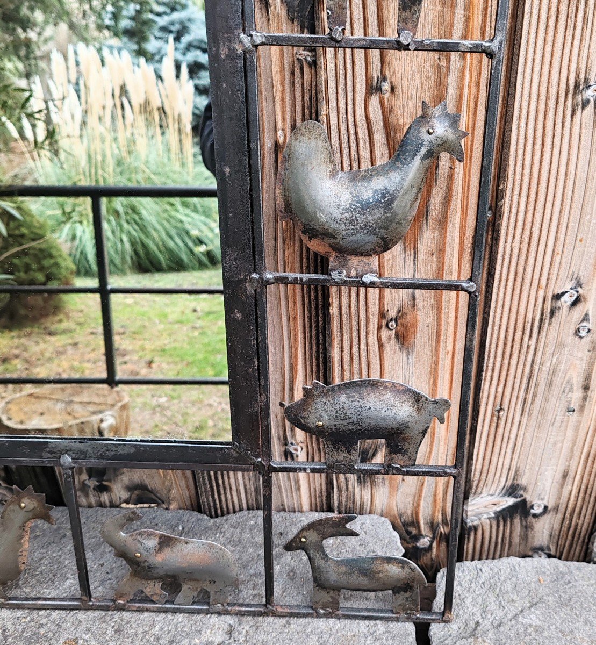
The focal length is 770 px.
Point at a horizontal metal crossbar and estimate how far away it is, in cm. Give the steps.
Pixel: (367, 43)
Opposite edges: (240, 37), (497, 47)
Span in pixels = sqrt((497 - 240)^2 + (47 - 37)^2) = 257 px
Real span: about 16.0 cm
Distance from the camera = focal length * real span / span in pixels = 770 * 16.0 / 257 = 47.9 cm
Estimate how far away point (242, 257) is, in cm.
53.0
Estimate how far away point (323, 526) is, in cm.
57.1
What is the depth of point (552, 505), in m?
0.649
